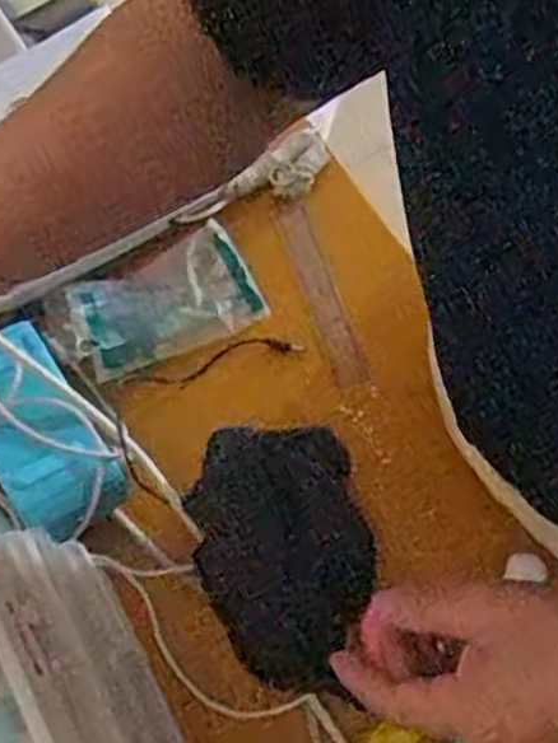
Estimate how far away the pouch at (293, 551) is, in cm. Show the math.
Edge pixels: (281, 428), (281, 690)
Actual size ≈ 17.1 cm
Size in the image = 690 - 428 = 262 px
Focal length ≈ 880 px
Depth = focal length * actual size / size in the image = 880 * 17.1 / 262 = 57.4 cm
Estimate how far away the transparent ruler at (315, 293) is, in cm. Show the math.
Edge pixels: (287, 201), (356, 386)
Actual size ≈ 14.6 cm
Size in the image = sqrt((356 - 287)^2 + (386 - 201)^2) = 197 px
Depth = focal length * actual size / size in the image = 880 * 14.6 / 197 = 65.2 cm
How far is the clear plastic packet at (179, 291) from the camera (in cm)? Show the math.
Edge pixels: (71, 351), (248, 268)
Actual size ≈ 14.2 cm
Size in the image = sqrt((248 - 71)^2 + (351 - 268)^2) = 195 px
Depth = focal length * actual size / size in the image = 880 * 14.2 / 195 = 64.1 cm
